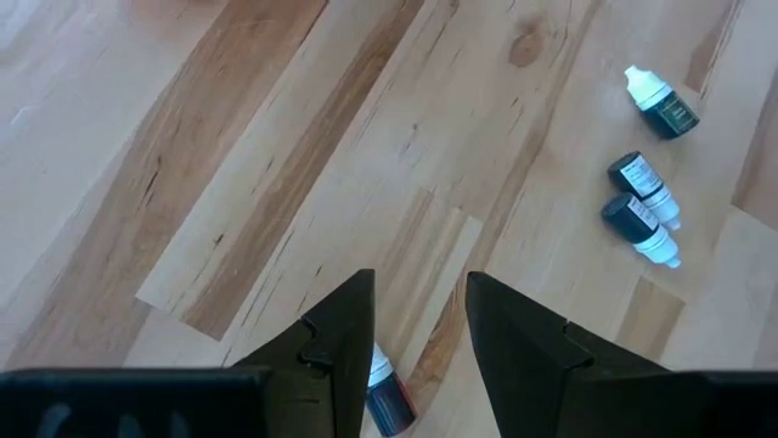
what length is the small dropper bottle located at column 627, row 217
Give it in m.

0.053 m

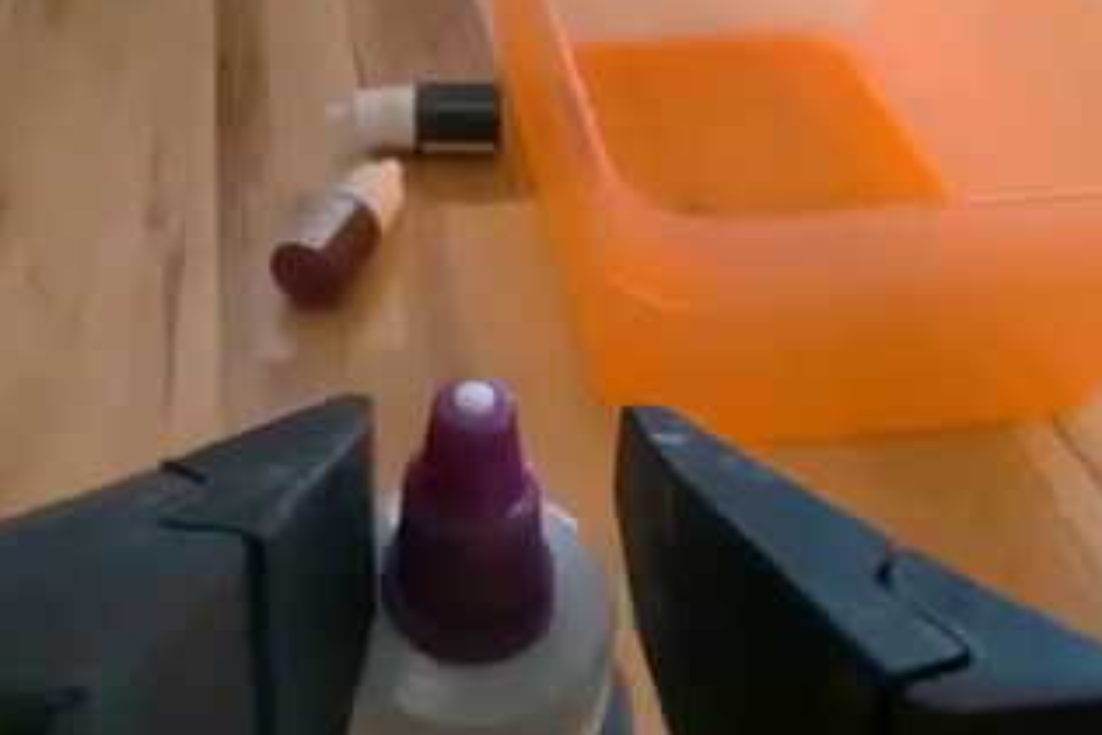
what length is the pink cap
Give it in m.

0.023 m

